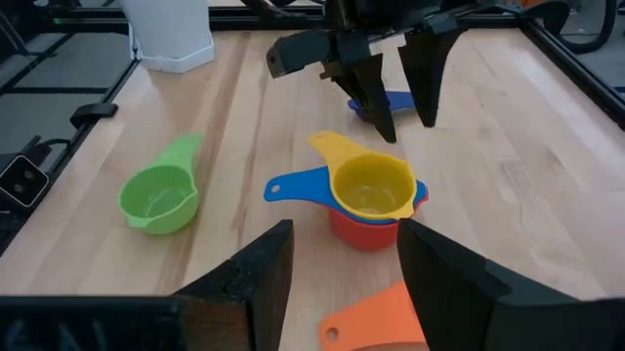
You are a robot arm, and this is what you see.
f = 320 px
(1) To get the green cup near [159, 198] out of the picture by the longest sideways route, do I slide it right or left?
Solution: right
(2) From the camera's view, which way should the yellow cup near [372, 176] not be slid if it is meant to get closer to the green cup near [159, 198] sideways: left or right?
Solution: right
(3) Relative to the gripper, which way, left or right in the camera view, is the yellow cup near [372, 176]'s sideways misalignment?
Solution: right
